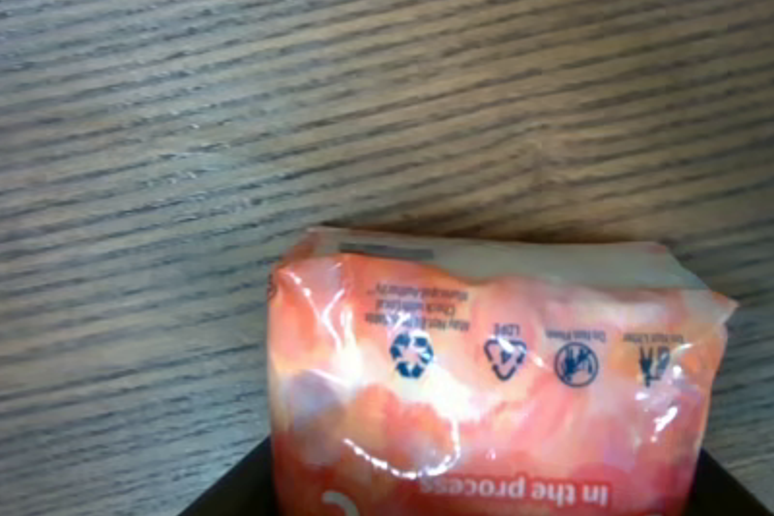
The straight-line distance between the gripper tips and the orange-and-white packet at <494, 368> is 3.5 centimetres.
